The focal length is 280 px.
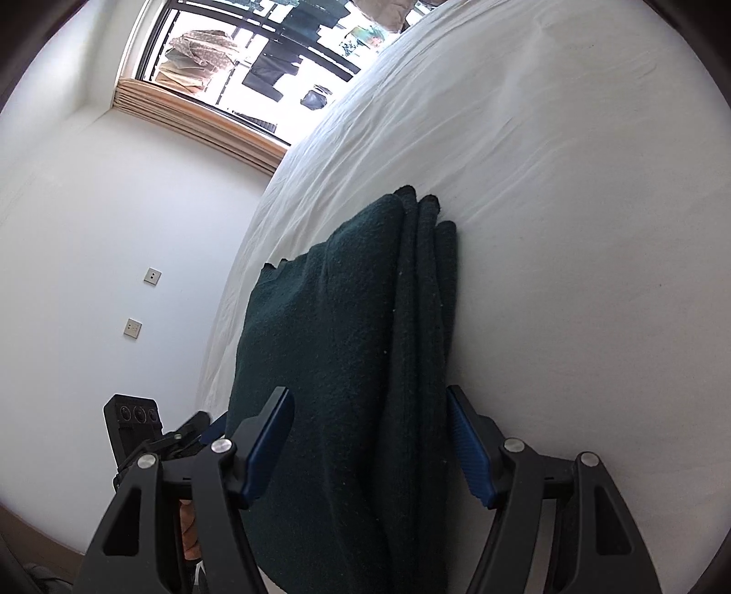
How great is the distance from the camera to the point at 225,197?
67.71 inches

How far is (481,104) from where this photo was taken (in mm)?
145

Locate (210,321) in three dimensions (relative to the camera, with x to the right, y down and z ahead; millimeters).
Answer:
(-880, 25, 1409)

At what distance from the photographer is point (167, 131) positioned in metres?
1.480

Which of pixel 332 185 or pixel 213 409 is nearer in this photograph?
pixel 332 185

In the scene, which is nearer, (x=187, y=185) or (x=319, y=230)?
(x=319, y=230)

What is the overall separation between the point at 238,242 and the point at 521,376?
1.920 meters

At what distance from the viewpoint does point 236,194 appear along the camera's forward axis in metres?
1.791

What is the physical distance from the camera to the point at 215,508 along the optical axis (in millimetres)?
46

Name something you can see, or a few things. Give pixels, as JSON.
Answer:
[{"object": "window", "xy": [256, 68]}, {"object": "sweater", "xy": [343, 343]}]

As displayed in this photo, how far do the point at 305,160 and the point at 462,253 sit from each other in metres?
0.626

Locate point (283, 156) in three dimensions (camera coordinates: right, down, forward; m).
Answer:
(-0.666, -1.277, 1.891)

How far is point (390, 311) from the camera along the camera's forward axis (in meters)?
0.127

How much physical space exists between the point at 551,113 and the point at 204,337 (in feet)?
5.311

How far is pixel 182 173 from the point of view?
1522 mm

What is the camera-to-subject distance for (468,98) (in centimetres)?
15.9

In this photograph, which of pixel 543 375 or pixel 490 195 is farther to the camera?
pixel 490 195

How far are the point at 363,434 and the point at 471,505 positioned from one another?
0.171ft
